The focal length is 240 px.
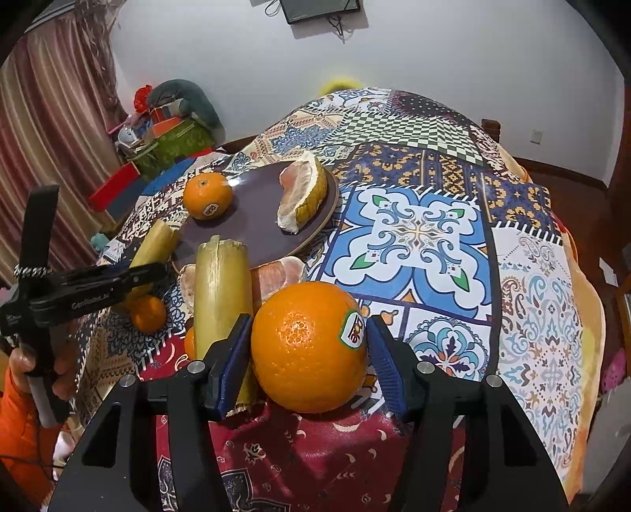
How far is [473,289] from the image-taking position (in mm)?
143

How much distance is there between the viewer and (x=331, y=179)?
0.24 m

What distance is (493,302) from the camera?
13.3 centimetres

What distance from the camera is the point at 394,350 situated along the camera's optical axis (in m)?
0.08

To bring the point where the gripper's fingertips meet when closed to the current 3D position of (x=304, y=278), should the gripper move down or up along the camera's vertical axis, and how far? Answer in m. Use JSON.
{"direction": "up", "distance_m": 0.025}

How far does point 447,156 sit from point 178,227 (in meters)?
0.37

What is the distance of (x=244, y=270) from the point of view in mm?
146

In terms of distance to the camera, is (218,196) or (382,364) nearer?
(382,364)

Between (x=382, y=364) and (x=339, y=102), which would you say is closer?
(x=382, y=364)

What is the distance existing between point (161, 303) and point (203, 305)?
4.23 inches

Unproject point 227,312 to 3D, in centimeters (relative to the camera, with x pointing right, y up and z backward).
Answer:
(-4.4, -2.8, -12.7)

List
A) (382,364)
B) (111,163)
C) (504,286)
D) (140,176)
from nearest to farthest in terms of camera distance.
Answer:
1. (382,364)
2. (504,286)
3. (140,176)
4. (111,163)

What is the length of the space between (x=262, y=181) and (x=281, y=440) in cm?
27.9

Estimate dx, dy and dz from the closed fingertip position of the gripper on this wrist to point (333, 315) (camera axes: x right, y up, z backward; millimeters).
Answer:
(9, 14, 32)

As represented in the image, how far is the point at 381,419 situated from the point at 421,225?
0.485 feet

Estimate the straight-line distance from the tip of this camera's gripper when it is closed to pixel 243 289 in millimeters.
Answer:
45

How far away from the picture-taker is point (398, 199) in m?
0.21

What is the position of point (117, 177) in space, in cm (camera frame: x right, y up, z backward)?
(-88.3, 39.0, -82.3)

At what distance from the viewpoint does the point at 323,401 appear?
0.295 feet

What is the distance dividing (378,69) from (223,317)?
4.624ft

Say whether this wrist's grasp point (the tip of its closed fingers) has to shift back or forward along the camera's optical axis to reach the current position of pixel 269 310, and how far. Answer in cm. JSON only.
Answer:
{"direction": "back", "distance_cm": 2.4}

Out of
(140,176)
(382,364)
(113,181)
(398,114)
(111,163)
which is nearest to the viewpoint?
(382,364)

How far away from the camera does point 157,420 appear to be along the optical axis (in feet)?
0.39

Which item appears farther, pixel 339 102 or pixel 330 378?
pixel 339 102

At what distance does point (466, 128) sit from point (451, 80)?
3.172 feet

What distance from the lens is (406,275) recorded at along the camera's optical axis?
6.18 inches

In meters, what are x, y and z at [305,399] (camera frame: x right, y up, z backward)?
(-0.001, -0.057, -0.089)
